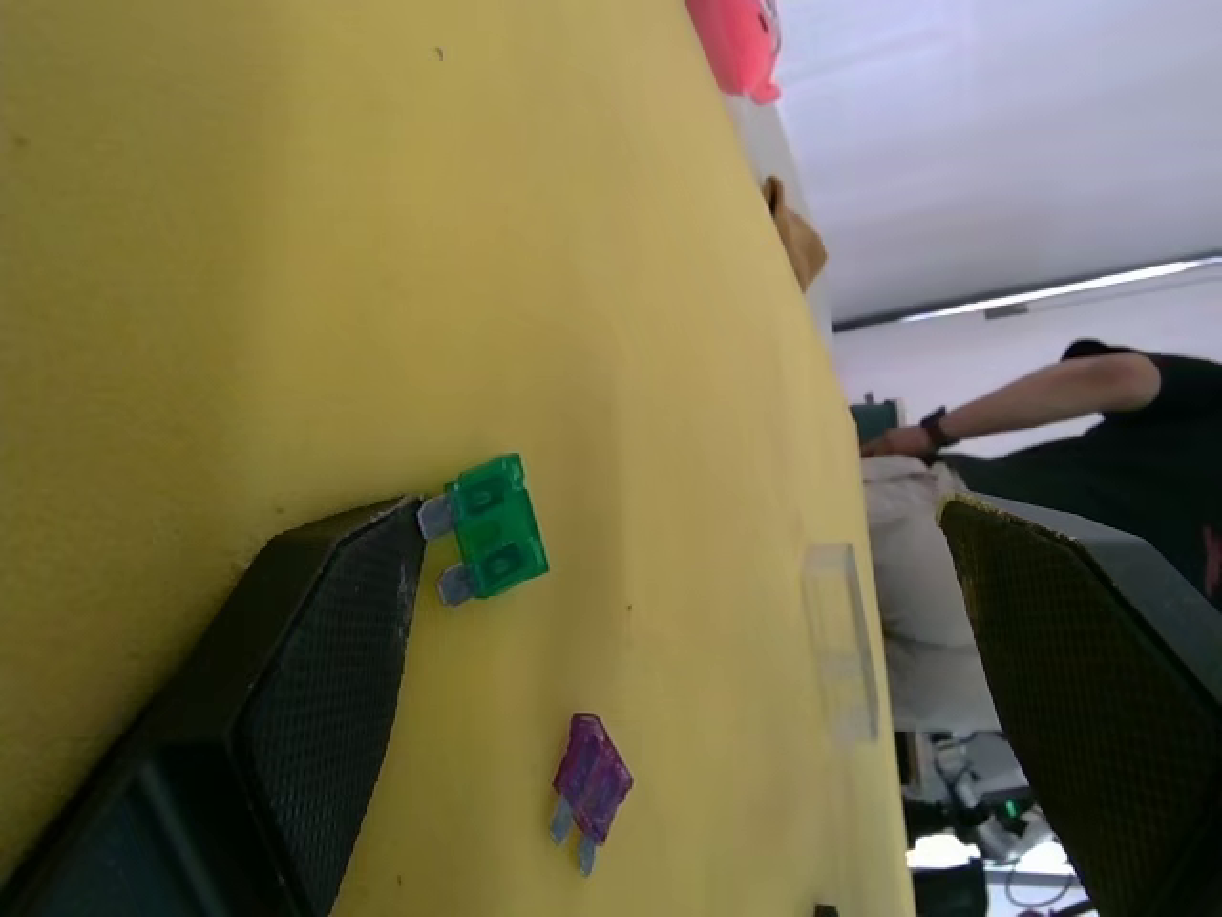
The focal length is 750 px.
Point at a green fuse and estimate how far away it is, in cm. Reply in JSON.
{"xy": [487, 530], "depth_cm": 11.3}
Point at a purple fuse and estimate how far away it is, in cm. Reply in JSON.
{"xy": [592, 778], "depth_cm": 13.9}
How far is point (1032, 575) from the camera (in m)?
0.078
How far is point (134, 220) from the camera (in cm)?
8.1
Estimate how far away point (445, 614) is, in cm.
11.4
